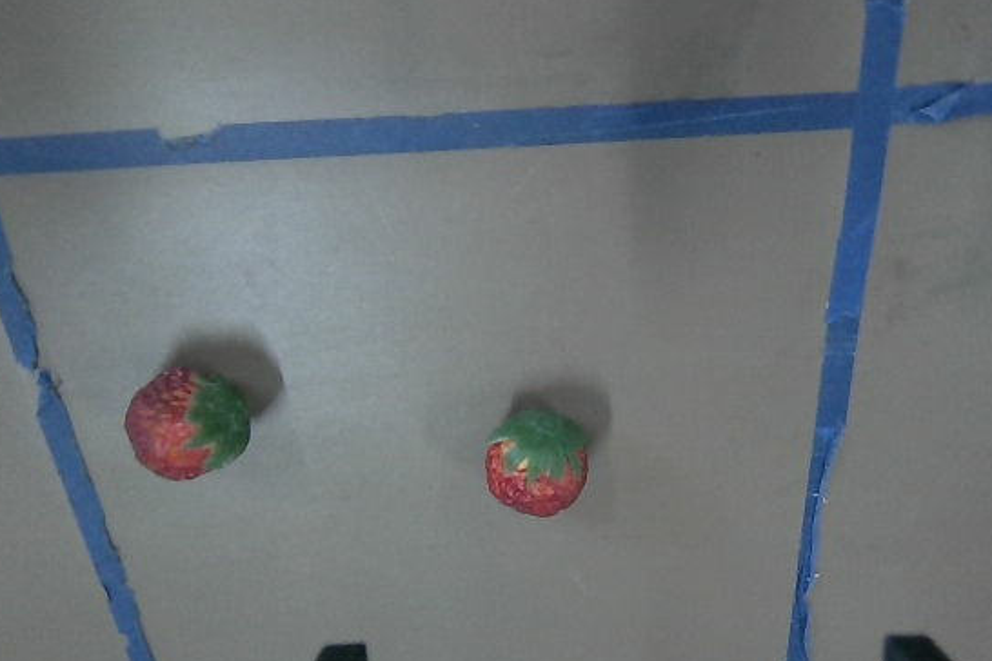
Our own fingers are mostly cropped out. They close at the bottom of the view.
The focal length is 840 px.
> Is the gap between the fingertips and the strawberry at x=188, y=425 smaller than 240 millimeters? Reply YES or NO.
YES
